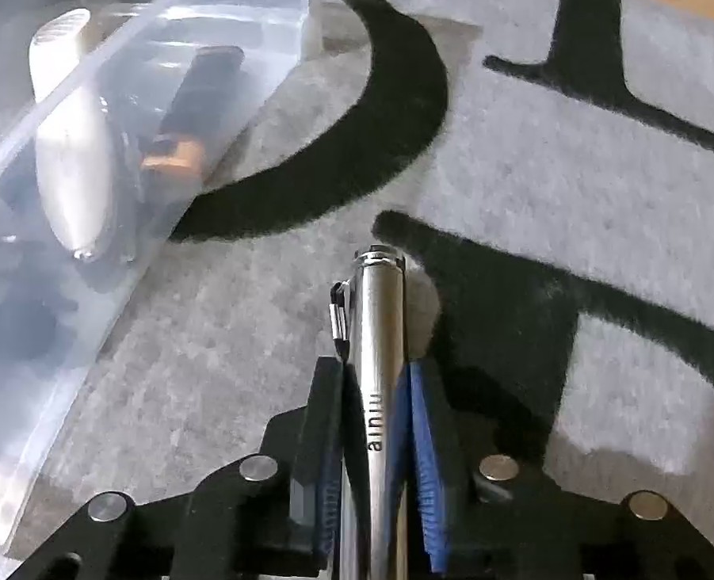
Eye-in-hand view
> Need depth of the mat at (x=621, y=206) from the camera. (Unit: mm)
161 mm.
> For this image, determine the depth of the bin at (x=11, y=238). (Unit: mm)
88 mm.
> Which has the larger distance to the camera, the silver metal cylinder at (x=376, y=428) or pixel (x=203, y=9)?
Pixel (x=203, y=9).
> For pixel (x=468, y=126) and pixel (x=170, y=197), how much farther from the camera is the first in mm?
31 mm.
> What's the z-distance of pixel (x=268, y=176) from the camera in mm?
173 mm.
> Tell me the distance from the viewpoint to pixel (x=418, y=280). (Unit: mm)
148 mm.
